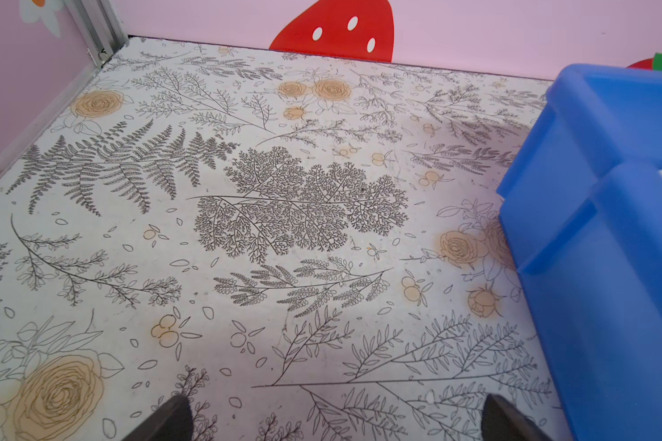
Q: Work out how much the end effector should move sideways and vertically to point at the blue bin at (627, 334). Measure in millimetres.
A: right: 115; up: 3
Q: The blue bin at (627, 334) — how far ahead of the fingertips along the approach axis in millimetres?
A: 28
